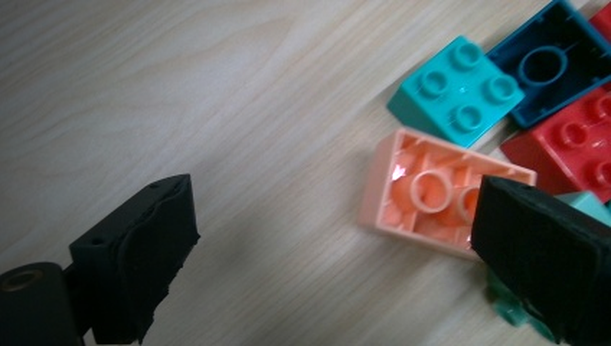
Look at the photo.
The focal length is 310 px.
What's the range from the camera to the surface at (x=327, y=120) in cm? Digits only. 12.5
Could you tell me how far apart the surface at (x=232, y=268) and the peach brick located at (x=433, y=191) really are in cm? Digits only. 7.5
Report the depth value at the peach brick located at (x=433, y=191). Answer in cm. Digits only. 10.1
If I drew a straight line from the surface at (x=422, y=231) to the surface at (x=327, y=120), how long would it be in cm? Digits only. 5.5
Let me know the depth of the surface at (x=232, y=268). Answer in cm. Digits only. 11.4
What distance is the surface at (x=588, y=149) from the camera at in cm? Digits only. 10.4
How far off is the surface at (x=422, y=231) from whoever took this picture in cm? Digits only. 10.4
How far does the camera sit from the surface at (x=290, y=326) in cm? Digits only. 11.0
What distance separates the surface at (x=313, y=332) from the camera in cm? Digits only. 11.0
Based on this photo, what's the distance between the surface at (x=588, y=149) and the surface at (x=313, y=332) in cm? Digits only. 11.3
